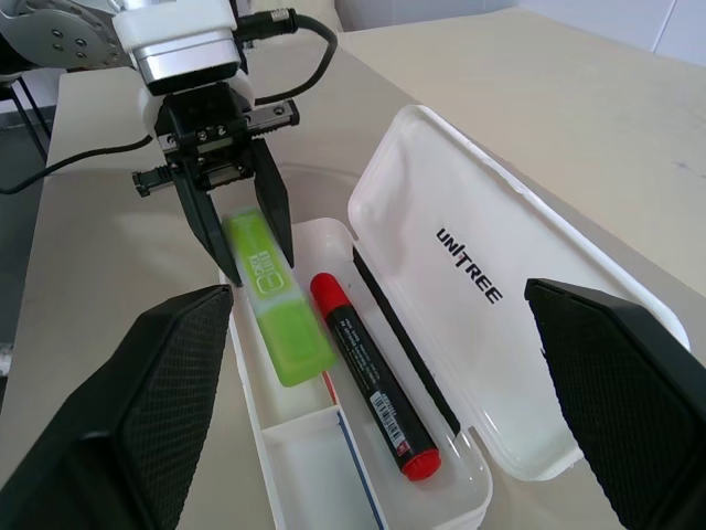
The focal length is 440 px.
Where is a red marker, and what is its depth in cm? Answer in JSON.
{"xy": [410, 444], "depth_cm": 18.1}
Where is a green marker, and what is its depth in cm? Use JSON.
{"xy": [298, 345], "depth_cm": 19.2}
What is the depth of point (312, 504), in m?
0.183
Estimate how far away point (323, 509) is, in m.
0.182
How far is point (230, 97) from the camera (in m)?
0.223
